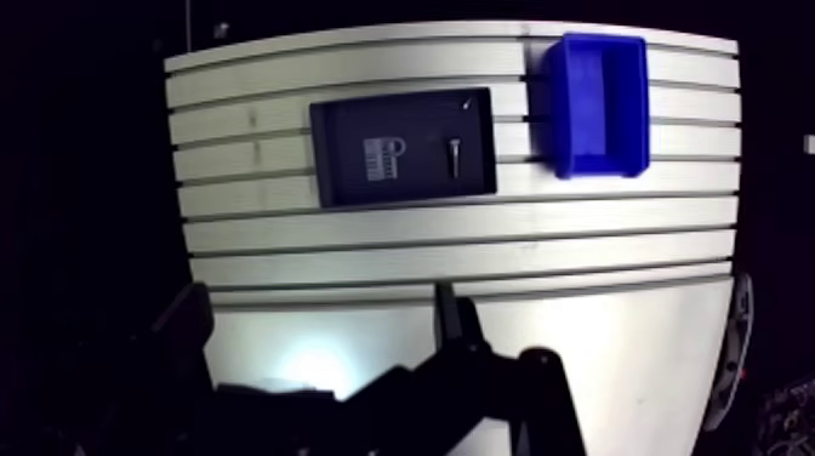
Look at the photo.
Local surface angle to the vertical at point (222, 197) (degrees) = 90 deg
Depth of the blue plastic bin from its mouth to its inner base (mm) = 71 mm
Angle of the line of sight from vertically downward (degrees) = 12 deg
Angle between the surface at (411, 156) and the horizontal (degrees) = 2 deg
